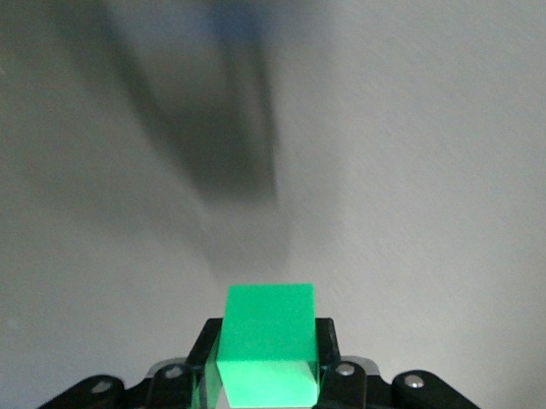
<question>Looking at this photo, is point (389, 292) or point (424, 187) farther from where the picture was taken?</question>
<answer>point (389, 292)</answer>
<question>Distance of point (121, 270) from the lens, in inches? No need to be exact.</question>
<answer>9 inches</answer>
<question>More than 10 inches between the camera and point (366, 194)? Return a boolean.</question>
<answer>false</answer>
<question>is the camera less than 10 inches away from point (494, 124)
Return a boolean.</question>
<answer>true</answer>
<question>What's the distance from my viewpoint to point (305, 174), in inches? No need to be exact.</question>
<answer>7 inches</answer>
